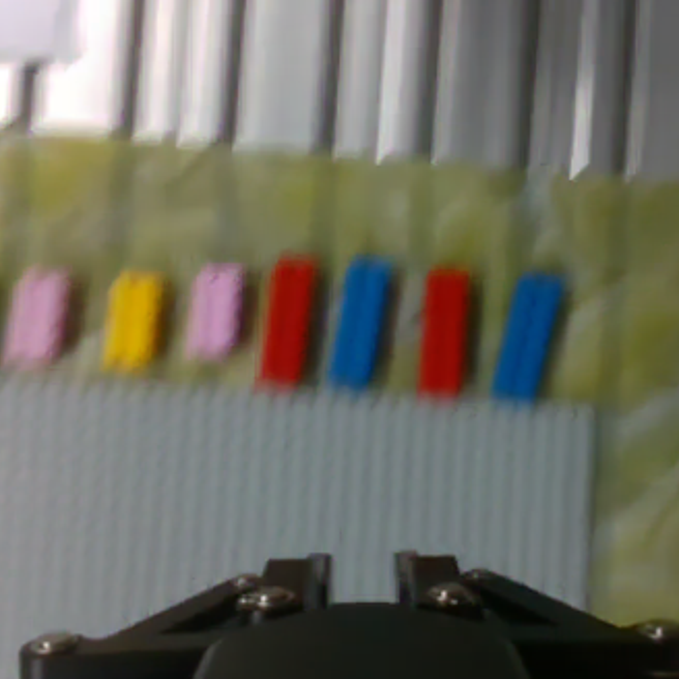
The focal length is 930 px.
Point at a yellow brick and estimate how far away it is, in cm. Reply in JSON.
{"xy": [139, 286], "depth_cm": 36.0}
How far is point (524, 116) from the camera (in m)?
0.38
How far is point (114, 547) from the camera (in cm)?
36.0
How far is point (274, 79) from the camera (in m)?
0.38
